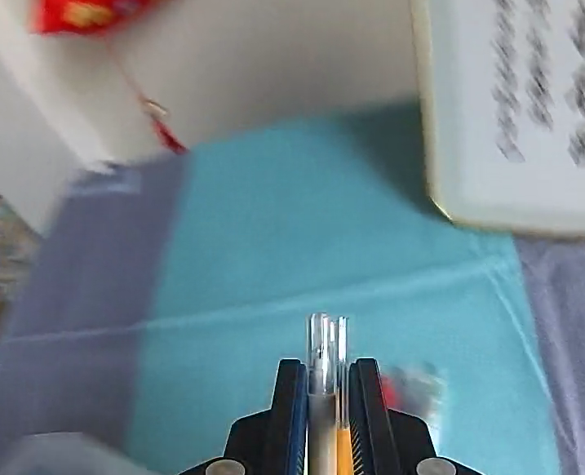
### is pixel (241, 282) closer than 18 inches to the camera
yes

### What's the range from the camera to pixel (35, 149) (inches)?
It's roughly 27.4 inches from the lens.

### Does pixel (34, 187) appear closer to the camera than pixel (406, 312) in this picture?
no

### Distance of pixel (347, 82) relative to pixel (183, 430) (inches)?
They're about 18.9 inches apart.

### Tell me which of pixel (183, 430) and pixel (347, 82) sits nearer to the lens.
Pixel (183, 430) is closer to the camera.

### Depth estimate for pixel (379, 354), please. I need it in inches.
Close to 10.6 inches.

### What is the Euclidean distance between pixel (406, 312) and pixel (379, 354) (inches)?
They're about 1.1 inches apart.

